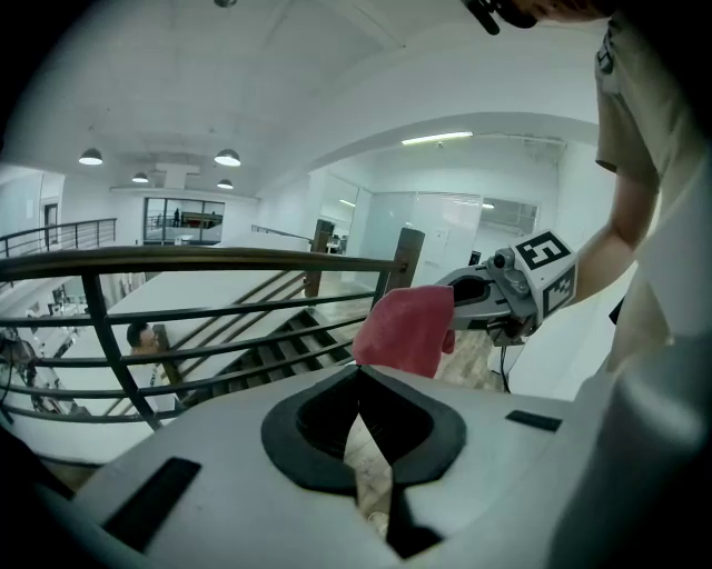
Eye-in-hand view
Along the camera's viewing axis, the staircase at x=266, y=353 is 6.4 feet out.
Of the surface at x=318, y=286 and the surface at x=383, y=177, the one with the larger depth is the surface at x=383, y=177.
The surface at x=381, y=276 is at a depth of 4.0 feet.
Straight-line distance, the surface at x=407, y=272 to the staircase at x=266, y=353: 6.6 feet.
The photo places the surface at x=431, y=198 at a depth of 10.1 feet.
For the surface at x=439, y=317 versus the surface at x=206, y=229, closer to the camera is the surface at x=439, y=317.
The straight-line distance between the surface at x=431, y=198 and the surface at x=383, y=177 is 4.8 feet.
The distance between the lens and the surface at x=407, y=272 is 4.5 feet.
